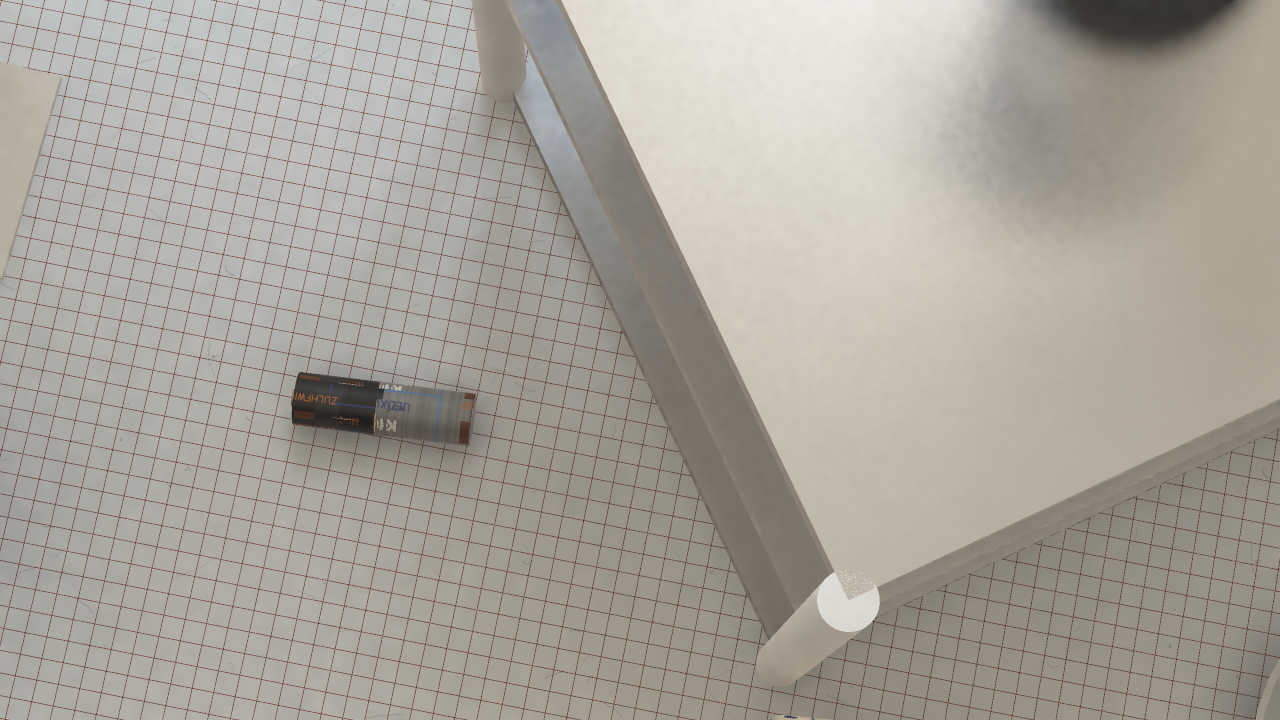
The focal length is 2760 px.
1. For this image, determine the depth of the battery at (x=383, y=409).
42.3 inches
2. How far are the point at (x=713, y=264) and the battery at (x=383, y=409) from each other?
11.1 inches
3. Distance of the point at (x=884, y=526) from camera < 60 inches?
yep
4. At what distance from the camera does the point at (x=680, y=87) appear?
32.8 inches
5. Say the depth of the point at (x=1085, y=614).
42.8 inches
